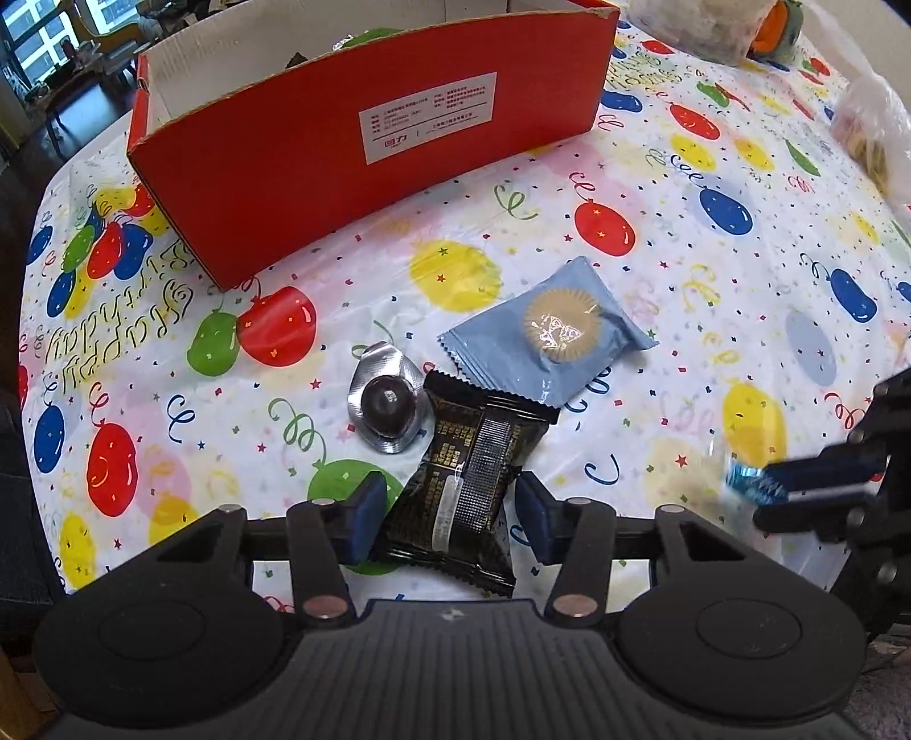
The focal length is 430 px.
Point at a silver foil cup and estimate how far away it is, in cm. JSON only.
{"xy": [386, 404], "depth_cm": 17.9}
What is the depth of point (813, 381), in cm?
19.0
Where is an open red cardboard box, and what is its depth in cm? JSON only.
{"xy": [353, 159], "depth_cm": 19.2}
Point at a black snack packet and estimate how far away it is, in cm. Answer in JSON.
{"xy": [460, 483], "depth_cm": 14.8}
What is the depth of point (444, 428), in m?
0.16
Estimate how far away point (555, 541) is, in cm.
10.5
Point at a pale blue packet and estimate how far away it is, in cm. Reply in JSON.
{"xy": [546, 336], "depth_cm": 18.5}
